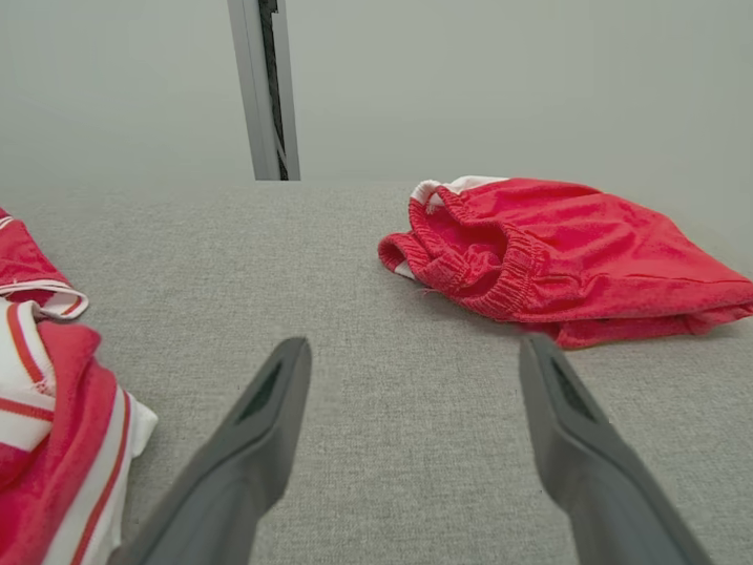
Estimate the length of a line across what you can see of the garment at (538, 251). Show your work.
True span ~ 18.5 cm
Edge pixels: (409, 199), (720, 324)
Apparent span = sqrt((720 - 409)**2 + (324 - 199)**2) = 335 px
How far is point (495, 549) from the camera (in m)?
0.184
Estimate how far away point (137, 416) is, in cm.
19.5
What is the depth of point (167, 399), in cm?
22.4
